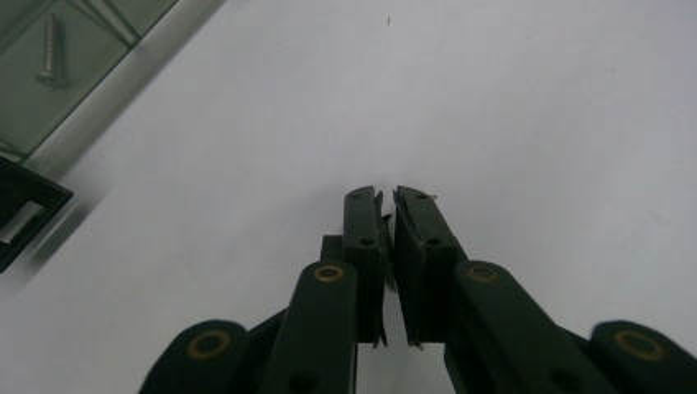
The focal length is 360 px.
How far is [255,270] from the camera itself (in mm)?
108

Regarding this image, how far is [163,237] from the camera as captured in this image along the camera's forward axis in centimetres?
10.7

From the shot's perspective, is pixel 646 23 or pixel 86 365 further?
pixel 646 23

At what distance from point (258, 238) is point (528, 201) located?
0.088 metres

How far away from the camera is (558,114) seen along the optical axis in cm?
12.3

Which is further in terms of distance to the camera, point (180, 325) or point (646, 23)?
point (646, 23)

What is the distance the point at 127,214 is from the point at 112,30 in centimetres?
5.3

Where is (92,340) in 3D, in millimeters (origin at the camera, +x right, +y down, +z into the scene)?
(-73, 41, 101)

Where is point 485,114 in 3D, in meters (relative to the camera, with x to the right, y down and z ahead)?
(0.046, -0.028, 0.121)

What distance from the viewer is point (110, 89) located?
0.364 feet

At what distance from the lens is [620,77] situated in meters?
0.127

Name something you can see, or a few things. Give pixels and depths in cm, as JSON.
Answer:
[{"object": "single silver screw", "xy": [51, 53], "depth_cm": 9.8}]

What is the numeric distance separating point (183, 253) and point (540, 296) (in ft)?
0.367

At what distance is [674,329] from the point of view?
0.116 metres

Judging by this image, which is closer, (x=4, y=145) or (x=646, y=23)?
(x=4, y=145)

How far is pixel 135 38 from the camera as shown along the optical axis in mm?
110

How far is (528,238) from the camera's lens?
11.6cm

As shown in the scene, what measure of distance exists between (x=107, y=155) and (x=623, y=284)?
170mm
